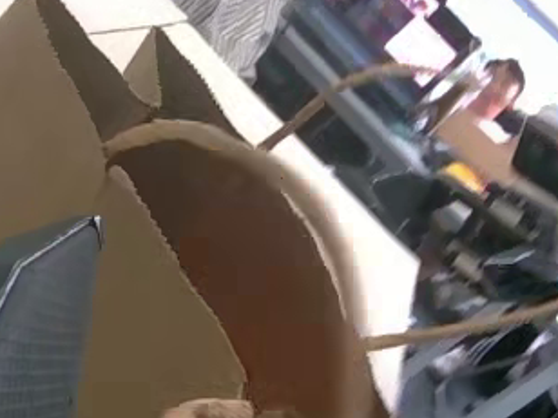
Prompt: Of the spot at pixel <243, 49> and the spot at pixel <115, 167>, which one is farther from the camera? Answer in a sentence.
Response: My answer is the spot at pixel <243, 49>.

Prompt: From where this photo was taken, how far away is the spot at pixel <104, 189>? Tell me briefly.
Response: Roughly 6.5 inches.

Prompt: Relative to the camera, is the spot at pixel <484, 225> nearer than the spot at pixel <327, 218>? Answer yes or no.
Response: No

